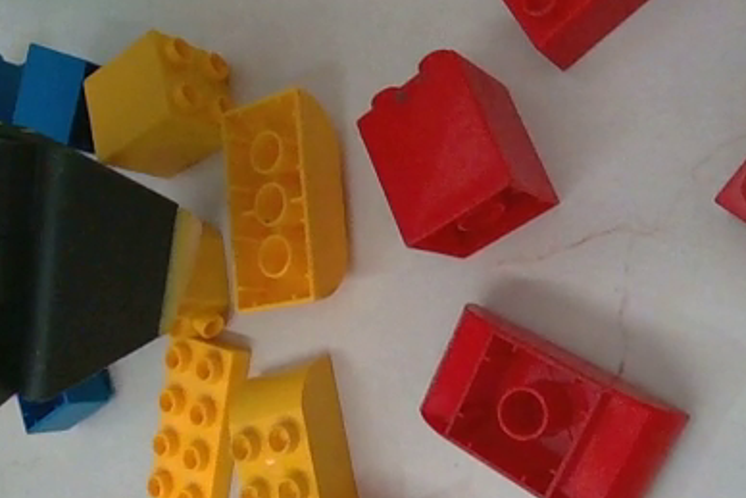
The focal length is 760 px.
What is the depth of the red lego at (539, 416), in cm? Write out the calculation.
Real size ≈ 5.8 cm
Opposite edges: (440, 363), (652, 477)
Size in pixels = √((652 - 440)² + (477 - 363)²) = 241 px
Depth = focal length · real size / size in pixels = 760 · 5.8 / 241 = 18.3 cm
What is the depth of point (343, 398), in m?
0.24
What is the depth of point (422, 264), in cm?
22.3
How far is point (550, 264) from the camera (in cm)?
20.0
